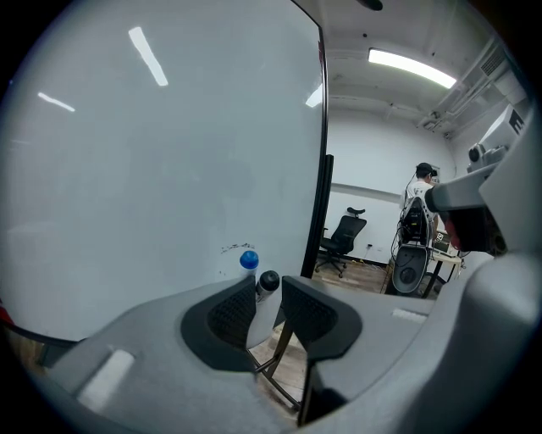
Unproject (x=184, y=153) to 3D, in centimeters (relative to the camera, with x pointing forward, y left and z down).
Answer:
(10.5, 8.5, -6.1)

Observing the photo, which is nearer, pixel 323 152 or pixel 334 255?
pixel 323 152

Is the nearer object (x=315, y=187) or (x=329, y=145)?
(x=315, y=187)

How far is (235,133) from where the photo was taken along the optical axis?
5.25 inches

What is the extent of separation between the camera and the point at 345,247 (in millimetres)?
1855

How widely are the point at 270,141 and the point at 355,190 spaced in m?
2.63

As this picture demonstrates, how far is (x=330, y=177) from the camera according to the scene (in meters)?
0.27

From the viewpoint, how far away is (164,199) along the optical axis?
4.03 inches

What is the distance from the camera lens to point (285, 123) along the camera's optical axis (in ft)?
0.58

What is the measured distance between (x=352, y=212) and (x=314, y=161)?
8.067 ft

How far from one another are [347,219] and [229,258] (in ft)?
8.38

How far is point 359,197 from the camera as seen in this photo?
216.2cm

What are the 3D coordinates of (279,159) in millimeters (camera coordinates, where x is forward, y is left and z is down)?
(184, -14, -84)

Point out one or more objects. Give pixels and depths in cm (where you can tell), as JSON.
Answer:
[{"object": "whiteboard", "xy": [153, 169]}, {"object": "blue-capped marker", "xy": [248, 261], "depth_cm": 11.4}, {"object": "black-capped marker", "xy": [268, 282], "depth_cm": 10.2}]

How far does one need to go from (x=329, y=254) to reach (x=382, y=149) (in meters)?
2.32

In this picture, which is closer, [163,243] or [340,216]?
[163,243]

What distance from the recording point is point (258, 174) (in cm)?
16.6

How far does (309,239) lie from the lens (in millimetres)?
278
